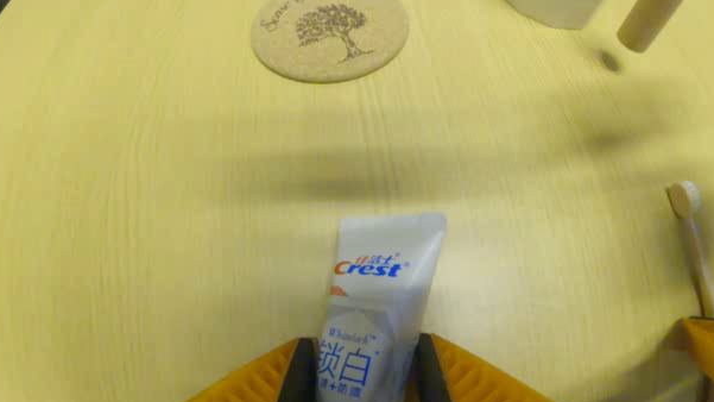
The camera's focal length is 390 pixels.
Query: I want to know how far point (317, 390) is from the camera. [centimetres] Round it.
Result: 12
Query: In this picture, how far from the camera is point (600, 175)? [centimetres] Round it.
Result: 18
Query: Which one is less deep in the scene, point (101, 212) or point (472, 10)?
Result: point (101, 212)
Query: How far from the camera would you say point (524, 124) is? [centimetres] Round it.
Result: 19
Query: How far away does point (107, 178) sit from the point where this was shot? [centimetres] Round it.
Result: 19
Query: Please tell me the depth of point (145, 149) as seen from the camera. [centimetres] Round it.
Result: 19
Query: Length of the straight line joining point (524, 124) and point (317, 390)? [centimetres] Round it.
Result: 17
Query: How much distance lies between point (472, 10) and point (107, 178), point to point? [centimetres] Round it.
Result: 26
